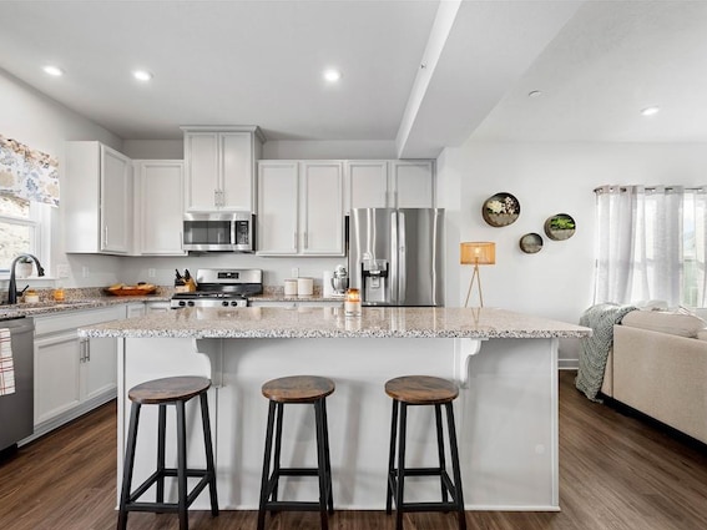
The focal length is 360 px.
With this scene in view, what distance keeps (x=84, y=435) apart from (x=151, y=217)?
2220 mm

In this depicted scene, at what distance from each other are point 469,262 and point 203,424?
2.84 metres

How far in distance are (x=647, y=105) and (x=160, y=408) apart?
14.7 ft

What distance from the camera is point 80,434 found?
2.61 metres

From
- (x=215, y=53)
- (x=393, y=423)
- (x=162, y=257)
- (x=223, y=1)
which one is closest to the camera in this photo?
(x=393, y=423)

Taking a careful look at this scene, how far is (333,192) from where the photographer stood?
13.1 ft

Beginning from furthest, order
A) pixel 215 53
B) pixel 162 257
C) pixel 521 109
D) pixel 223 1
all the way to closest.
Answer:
1. pixel 162 257
2. pixel 521 109
3. pixel 215 53
4. pixel 223 1

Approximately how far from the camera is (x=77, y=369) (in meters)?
2.81

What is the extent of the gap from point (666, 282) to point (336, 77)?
14.0 ft

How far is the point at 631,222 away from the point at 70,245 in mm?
5873

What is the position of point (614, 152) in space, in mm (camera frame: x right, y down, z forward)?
(3107, -1338, 4390)

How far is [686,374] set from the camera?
2439mm

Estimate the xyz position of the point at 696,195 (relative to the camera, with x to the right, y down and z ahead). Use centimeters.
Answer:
(397, -81, 427)

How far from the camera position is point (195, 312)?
7.14 ft

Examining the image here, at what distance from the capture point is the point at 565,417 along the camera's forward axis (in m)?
2.96

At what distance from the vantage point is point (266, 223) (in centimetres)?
400

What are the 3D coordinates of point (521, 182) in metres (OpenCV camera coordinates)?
(2.02, -0.99, 4.42)

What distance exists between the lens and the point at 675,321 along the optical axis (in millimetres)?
2655

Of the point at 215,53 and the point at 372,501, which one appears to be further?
the point at 215,53

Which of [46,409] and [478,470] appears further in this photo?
[46,409]

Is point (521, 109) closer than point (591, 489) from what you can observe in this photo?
No

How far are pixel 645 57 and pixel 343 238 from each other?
282 cm

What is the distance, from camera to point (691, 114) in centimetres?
356
